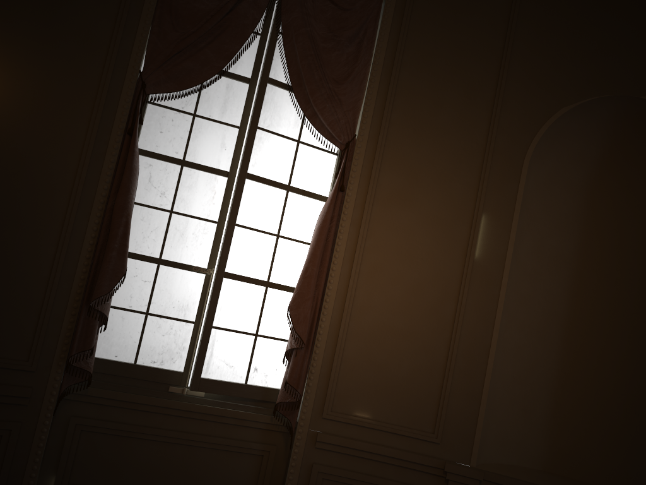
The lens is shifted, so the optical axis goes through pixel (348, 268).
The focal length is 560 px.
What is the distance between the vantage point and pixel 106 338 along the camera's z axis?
3.28 metres

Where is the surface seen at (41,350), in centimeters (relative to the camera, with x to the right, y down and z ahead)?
(-161, 43, 293)

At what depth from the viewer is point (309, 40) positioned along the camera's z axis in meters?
3.46

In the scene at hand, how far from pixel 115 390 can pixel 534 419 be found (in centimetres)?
254

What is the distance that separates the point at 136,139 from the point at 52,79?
50 cm

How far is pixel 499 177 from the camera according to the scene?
3.37 meters

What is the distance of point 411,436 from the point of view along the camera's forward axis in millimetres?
3229

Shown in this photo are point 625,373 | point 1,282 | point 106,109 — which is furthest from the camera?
point 625,373

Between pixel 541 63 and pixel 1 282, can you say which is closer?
pixel 1 282

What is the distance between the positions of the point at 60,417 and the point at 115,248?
1.07 meters

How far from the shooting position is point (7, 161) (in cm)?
283

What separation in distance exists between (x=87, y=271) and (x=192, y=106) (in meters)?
1.20

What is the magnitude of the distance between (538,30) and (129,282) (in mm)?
2922

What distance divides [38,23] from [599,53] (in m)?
3.13

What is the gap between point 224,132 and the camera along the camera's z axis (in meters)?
3.52

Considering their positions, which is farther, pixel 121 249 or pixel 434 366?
pixel 434 366

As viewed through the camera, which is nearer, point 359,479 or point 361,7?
point 359,479

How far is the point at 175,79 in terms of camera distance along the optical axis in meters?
3.23

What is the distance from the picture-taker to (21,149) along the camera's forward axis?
2.87m

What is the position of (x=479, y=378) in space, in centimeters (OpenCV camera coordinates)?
(75, 64, 323)

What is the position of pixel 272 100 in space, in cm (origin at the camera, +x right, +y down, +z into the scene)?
(-48, -105, 351)

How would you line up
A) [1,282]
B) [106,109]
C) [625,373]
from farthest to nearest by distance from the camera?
[625,373]
[106,109]
[1,282]

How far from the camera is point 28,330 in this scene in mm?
2896
